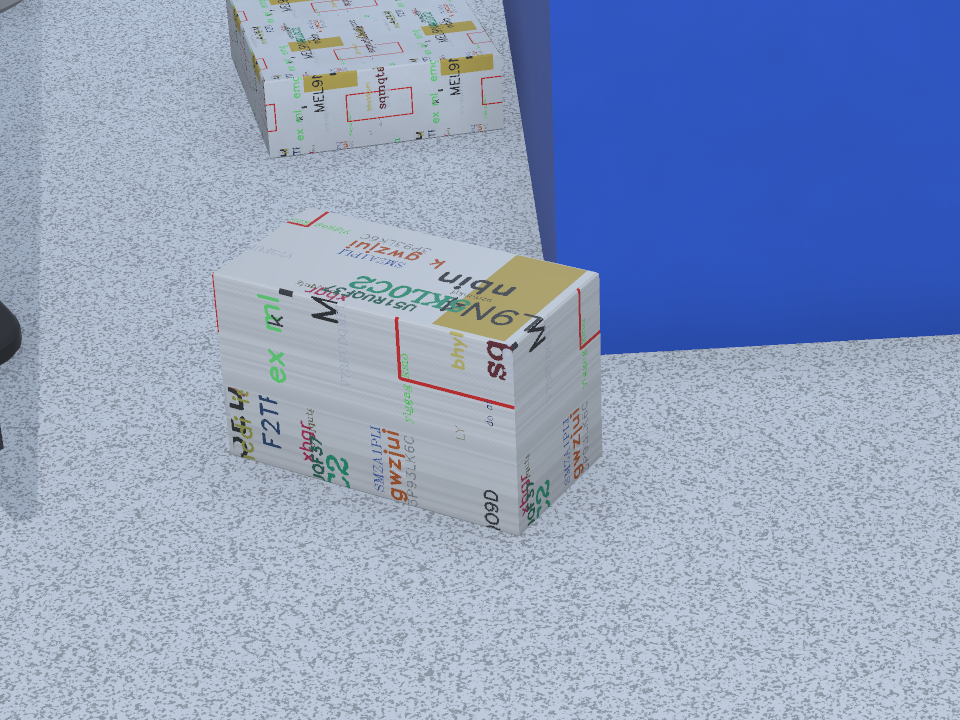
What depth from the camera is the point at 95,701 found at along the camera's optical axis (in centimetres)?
80.3

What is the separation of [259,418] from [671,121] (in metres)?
0.191

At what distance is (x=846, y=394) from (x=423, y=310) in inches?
7.31

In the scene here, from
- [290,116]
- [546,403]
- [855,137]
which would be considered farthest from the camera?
[290,116]

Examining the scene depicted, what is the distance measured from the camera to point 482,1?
1340 mm

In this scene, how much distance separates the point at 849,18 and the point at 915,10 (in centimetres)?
2.5

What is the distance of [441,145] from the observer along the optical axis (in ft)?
3.859

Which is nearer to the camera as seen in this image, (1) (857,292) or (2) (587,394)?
(2) (587,394)

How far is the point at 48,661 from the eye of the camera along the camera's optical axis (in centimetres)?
82.3

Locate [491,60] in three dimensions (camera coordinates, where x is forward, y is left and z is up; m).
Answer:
(1.171, -0.005, 0.140)

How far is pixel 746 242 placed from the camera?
0.971m

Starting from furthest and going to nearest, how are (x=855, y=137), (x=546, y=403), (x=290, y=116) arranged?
(x=290, y=116)
(x=855, y=137)
(x=546, y=403)

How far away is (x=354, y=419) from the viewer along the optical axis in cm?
89.3

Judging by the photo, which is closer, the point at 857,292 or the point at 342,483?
the point at 342,483

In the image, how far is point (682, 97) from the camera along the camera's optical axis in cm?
94.0

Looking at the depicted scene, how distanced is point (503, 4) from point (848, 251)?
1.329 feet

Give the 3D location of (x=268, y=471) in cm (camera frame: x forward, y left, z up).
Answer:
(92.3, 7.8, -4.1)

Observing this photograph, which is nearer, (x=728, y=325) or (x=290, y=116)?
(x=728, y=325)

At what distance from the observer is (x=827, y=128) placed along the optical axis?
0.949m

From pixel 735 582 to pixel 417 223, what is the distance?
311mm

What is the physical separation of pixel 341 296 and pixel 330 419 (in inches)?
1.93

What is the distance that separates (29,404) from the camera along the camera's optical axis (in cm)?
97.4

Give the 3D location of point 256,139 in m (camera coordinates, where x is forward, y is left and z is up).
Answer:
(1.191, 0.106, 0.105)
